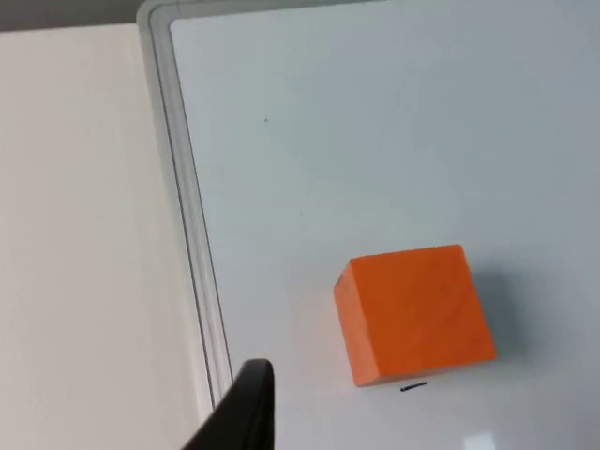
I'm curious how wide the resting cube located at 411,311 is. 6.3 centimeters
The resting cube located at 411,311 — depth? 23.4 centimeters
